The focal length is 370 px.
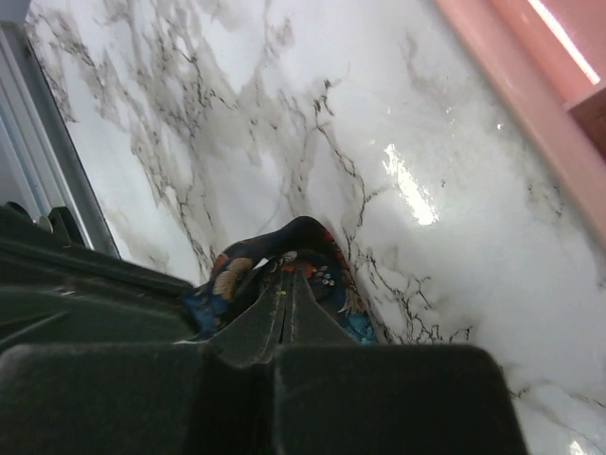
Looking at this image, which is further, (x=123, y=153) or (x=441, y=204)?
(x=123, y=153)

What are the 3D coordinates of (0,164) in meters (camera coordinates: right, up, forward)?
(-0.339, 0.072, 0.408)

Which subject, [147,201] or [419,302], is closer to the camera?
[419,302]

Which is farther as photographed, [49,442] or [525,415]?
[525,415]

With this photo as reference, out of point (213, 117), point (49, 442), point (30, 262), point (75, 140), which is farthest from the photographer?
point (75, 140)

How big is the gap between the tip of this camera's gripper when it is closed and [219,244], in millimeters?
88

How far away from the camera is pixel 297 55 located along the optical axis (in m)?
0.170

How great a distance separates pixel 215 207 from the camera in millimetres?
219

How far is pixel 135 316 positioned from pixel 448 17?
144 mm

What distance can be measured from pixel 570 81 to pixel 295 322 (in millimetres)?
113

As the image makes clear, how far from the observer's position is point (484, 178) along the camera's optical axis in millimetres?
134

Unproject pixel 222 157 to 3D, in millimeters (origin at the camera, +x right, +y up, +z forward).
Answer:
(-47, 40, 209)

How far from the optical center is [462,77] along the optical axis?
13.2 cm

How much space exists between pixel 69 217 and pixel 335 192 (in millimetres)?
278

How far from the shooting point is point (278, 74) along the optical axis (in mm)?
178

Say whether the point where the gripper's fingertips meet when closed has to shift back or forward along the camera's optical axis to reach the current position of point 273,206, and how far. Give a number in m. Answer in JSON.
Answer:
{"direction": "forward", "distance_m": 0.045}

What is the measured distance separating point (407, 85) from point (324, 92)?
38 mm

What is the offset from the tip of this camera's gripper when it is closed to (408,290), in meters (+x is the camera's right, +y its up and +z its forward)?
(0.050, -0.006, 0.009)

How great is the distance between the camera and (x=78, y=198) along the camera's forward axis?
330 millimetres

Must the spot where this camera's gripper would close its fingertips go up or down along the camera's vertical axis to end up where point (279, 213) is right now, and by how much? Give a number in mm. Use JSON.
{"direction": "up", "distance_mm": 28}

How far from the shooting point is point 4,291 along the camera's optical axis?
0.311 feet

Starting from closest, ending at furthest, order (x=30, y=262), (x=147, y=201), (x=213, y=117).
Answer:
(x=30, y=262)
(x=213, y=117)
(x=147, y=201)

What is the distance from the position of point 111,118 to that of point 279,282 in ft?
0.714

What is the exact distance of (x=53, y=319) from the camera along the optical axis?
105 mm

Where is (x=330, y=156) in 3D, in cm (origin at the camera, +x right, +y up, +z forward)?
(1.2, 3.3, 16.9)

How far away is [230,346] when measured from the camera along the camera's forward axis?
76mm
